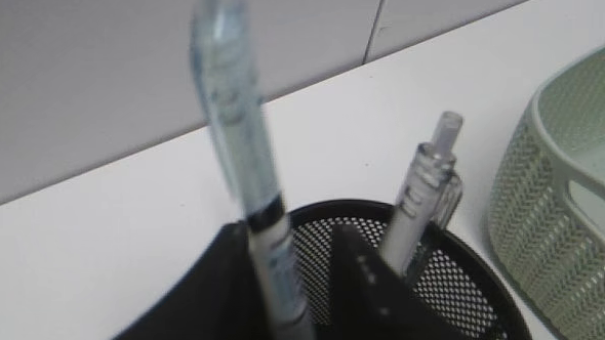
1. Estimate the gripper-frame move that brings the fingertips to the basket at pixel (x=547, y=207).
Right: 105 millimeters, down: 28 millimeters, forward: 80 millimeters
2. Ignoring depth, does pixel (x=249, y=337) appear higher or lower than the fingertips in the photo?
Lower
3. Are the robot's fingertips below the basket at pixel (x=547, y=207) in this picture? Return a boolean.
True
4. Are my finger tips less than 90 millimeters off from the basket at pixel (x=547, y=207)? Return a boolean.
False
